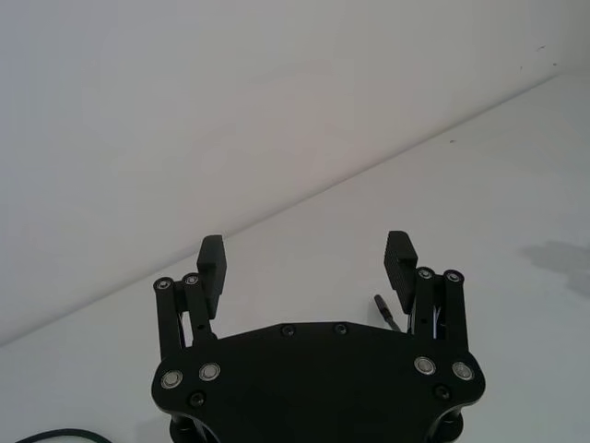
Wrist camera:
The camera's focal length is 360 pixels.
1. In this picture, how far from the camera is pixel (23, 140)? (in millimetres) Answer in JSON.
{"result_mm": 372}
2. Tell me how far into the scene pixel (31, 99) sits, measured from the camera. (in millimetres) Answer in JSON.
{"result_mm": 365}
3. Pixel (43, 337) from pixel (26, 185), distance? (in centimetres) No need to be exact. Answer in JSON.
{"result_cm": 22}
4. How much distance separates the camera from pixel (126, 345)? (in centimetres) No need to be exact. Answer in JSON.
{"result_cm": 46}
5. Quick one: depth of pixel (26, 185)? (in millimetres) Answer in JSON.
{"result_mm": 387}
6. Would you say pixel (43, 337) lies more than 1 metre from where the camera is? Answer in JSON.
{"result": false}
